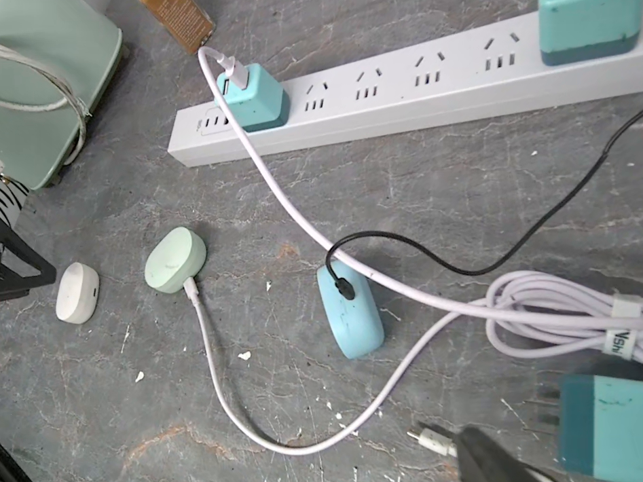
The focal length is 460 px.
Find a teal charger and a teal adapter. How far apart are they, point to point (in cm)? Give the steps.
Teal charger: at (261, 103), depth ≈ 36.0 cm
Teal adapter: at (592, 13), depth ≈ 23.3 cm
Gap across the image ≈ 17.0 cm
Depth gap = 36.0 - 23.3 = 12.7 cm
Total distance = √(gap across the image² + depth gap²) = √(17.0² + 12.7²) = 21.2 cm
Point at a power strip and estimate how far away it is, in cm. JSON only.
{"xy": [474, 75], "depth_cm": 29.6}
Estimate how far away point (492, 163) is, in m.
0.321
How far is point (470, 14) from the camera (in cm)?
35.8
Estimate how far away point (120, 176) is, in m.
0.556
